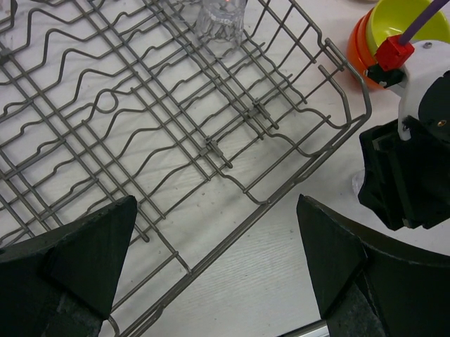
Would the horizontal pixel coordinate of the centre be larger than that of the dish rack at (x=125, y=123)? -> Yes
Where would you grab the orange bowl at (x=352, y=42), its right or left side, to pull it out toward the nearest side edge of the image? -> Right
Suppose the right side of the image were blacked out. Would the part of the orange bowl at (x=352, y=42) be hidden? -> Yes
